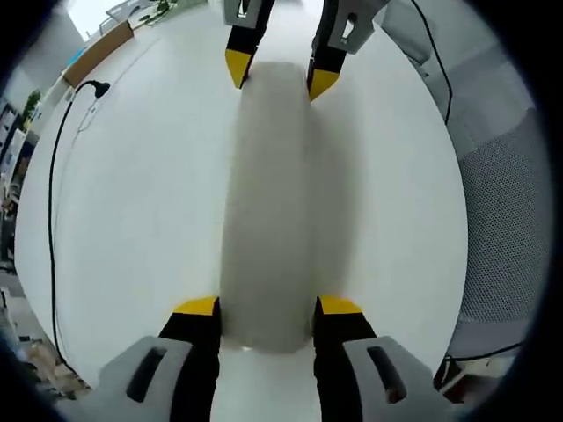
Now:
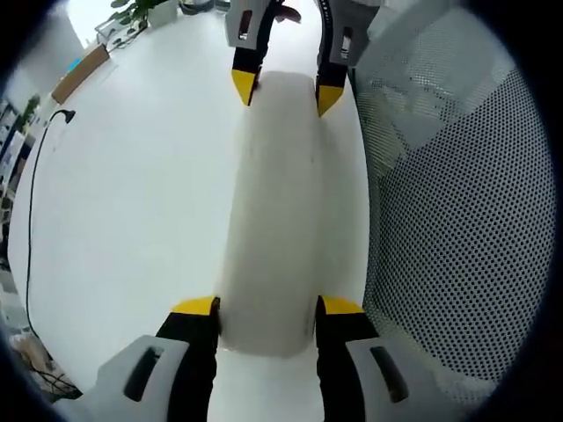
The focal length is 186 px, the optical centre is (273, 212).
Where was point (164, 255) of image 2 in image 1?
[378, 260]
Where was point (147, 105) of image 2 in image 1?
hidden
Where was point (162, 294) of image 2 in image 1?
[375, 300]
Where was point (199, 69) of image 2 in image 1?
hidden
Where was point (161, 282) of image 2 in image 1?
[375, 289]
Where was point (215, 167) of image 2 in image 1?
[401, 174]
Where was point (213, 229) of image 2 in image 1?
[412, 229]
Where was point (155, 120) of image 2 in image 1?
hidden
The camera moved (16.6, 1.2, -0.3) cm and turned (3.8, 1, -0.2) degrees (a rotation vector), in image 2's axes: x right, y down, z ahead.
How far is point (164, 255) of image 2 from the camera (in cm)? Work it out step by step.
Match in image 1: (378, 260)
Lens distortion: too large to triangulate
Depth by eye ≈ 12.6 cm
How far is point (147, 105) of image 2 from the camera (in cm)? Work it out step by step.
Match in image 1: hidden, so can't triangulate
Depth by eye ≈ 17.6 cm
